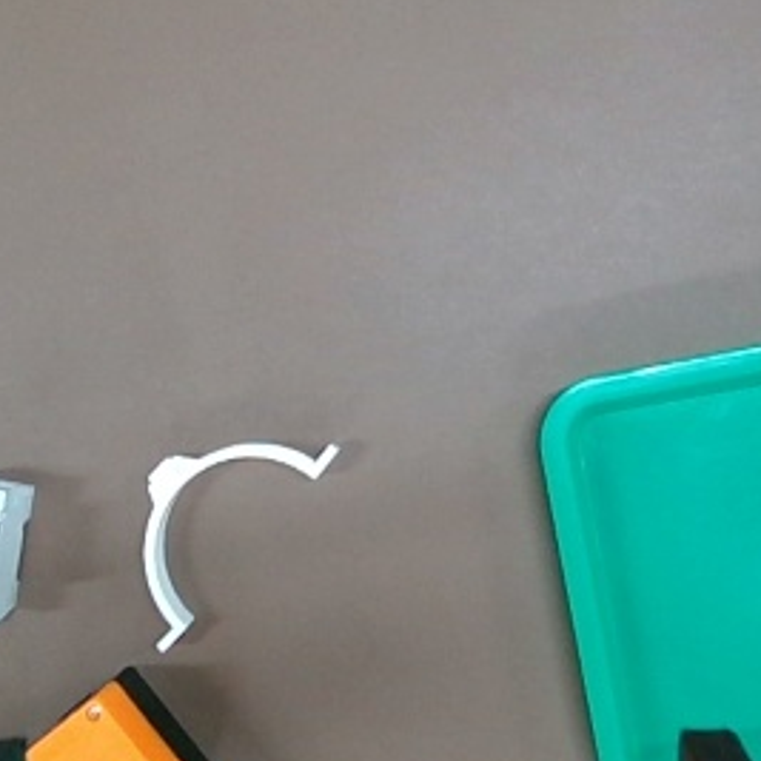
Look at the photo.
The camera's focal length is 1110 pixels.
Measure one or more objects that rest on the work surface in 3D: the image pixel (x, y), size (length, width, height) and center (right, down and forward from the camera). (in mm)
- white curved plastic part: [175, 474], [146, 72, 20], [-99, 75, 635] mm

